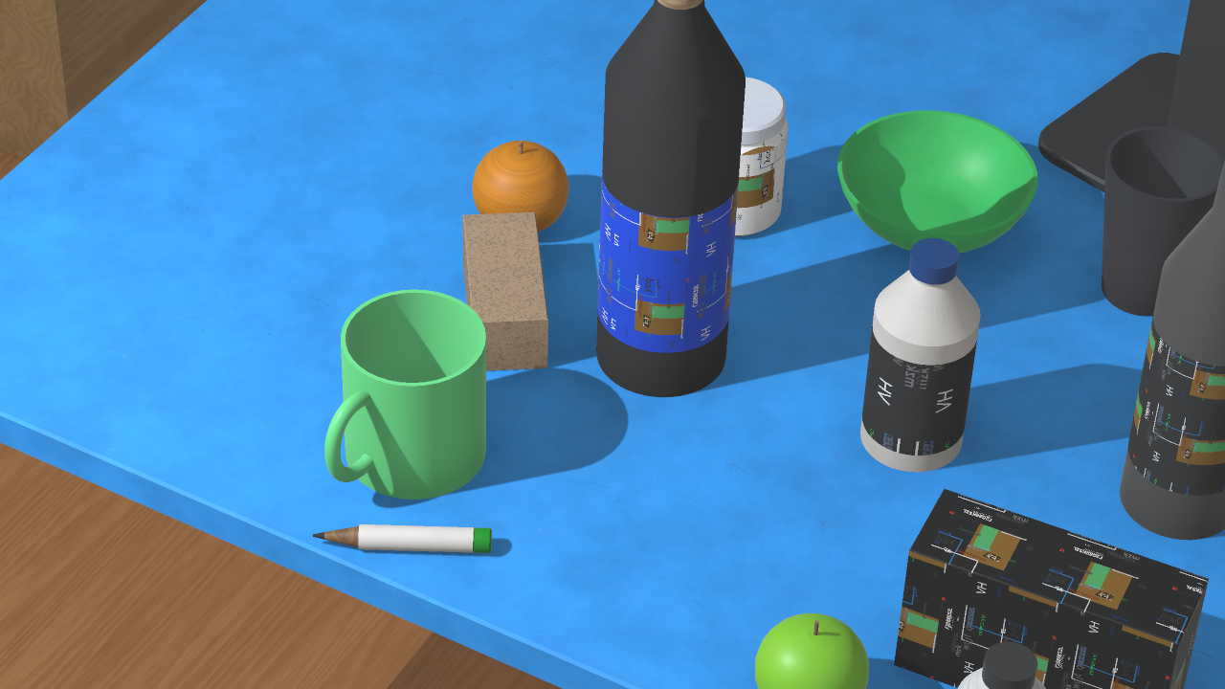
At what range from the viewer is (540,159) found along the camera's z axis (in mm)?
2121

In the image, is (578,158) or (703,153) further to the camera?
(578,158)

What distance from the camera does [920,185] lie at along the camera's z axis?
220.0 centimetres

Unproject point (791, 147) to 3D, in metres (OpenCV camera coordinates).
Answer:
(0.132, -0.144, 2.237)

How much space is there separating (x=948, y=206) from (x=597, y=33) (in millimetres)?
325

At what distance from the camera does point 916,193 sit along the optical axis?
2194 mm

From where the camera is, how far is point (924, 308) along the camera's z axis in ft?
6.264

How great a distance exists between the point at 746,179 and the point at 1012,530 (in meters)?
0.410

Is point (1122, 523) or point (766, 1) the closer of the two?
point (1122, 523)

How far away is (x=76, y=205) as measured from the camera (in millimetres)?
2165

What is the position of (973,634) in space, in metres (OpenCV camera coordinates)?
(0.214, 0.172, 1.811)

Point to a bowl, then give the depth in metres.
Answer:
(936, 178), 2.202 metres

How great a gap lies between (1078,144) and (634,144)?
468 mm

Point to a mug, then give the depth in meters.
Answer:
[411, 418], 1.907 meters

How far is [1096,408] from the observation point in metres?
2.036

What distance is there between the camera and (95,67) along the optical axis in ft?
10.663

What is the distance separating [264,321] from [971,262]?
0.496 m

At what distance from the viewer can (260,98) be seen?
226.4 centimetres

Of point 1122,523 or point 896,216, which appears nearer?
point 1122,523
